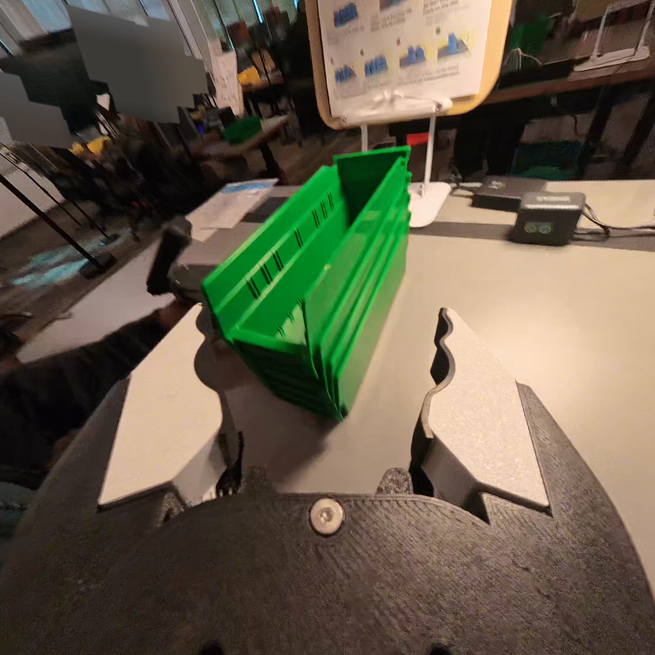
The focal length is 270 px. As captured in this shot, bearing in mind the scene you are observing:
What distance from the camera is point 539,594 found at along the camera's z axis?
1.67 inches

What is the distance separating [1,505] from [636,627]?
0.464 meters

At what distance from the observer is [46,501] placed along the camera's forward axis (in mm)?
55

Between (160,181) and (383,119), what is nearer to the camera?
(383,119)

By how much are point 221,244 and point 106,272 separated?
124.59 inches

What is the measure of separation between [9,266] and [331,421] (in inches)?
233.13

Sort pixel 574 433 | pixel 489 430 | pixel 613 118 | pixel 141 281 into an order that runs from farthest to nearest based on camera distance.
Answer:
pixel 613 118 → pixel 141 281 → pixel 574 433 → pixel 489 430

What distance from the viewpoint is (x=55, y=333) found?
65.2 centimetres

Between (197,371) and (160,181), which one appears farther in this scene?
(160,181)

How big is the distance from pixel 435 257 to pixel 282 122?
268.4 cm

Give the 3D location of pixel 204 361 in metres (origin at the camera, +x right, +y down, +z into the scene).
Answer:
(-0.043, 0.012, 0.096)

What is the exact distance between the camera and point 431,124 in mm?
512

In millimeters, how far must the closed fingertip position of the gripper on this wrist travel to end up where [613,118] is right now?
2885

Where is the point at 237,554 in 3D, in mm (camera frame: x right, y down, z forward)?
(-15, 38, 45)

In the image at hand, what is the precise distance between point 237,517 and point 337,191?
1.345 ft

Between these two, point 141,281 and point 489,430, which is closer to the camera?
point 489,430

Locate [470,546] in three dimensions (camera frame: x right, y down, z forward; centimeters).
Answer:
(2.5, 3.8, 4.7)

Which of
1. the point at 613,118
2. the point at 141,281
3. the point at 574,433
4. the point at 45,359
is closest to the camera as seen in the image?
the point at 574,433

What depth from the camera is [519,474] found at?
62mm

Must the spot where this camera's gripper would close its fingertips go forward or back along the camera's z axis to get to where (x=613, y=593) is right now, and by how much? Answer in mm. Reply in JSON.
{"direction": "back", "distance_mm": 107}

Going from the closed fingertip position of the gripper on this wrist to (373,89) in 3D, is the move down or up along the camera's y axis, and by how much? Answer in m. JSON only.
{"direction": "up", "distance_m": 0.429}

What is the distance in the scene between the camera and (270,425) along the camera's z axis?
355 mm

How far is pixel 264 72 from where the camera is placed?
147.24 inches

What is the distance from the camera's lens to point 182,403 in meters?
0.076

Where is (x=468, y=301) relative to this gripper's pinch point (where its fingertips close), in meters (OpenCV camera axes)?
(0.204, -0.023, 0.241)

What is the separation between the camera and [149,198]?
223.8cm

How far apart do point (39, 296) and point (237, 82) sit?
3073mm
